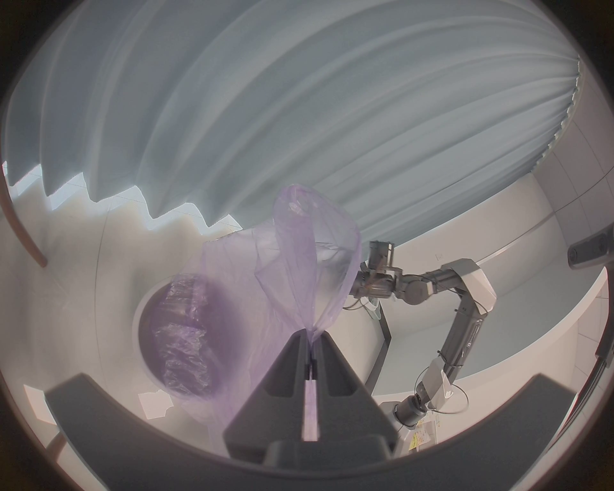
i need the depth for the spot at pixel (264, 201)
(A) 242.8 cm (B) 121.0 cm (C) 487.1 cm (D) 60.3 cm
=> D
Give the 3D distance separating the spot at pixel (379, 137) and the spot at pixel (389, 389).
(A) 70.5 cm (B) 143.7 cm
=> B
Along the optical axis, what's the offset from the spot at pixel (452, 182) to the spot at pixel (424, 266)?
(A) 81.9 cm (B) 174.8 cm
=> A
dist the spot at pixel (363, 204) to the spot at pixel (424, 266)?
(A) 284.1 cm (B) 612.5 cm (C) 1320.6 cm (D) 131.8 cm
=> D
Say how much deeper the spot at pixel (389, 389) sits than the spot at pixel (379, 137).
(A) 21.1 cm (B) 81.9 cm (C) 41.5 cm
=> C
